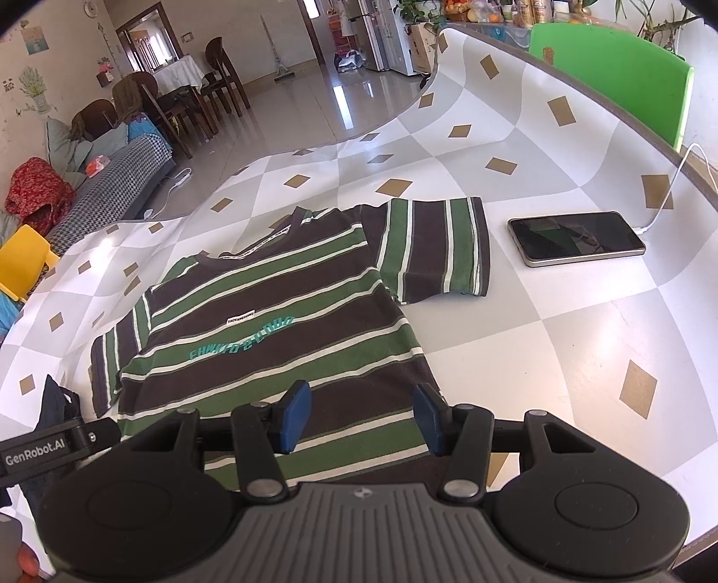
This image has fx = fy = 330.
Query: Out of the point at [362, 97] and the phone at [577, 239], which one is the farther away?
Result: The point at [362, 97]
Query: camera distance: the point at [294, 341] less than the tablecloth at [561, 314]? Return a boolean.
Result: False
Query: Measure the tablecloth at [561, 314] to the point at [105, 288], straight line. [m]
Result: About 0.946 m
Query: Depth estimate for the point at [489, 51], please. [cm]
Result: About 43.7 cm
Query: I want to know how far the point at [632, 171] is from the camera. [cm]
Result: About 29.6 cm
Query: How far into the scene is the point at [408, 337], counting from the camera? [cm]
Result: About 29.2 cm
